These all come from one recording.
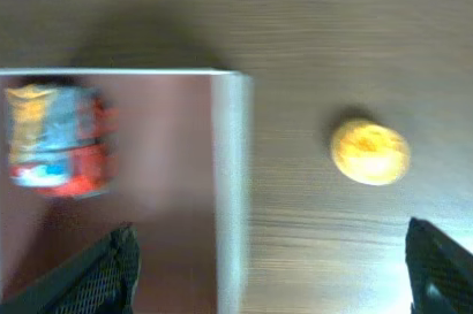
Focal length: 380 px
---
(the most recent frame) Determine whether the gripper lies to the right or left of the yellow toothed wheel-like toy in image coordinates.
left

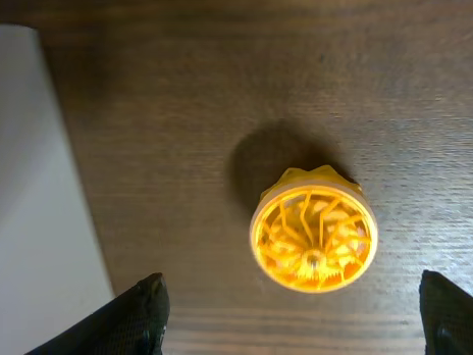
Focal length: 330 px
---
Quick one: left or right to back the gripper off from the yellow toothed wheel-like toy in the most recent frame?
left

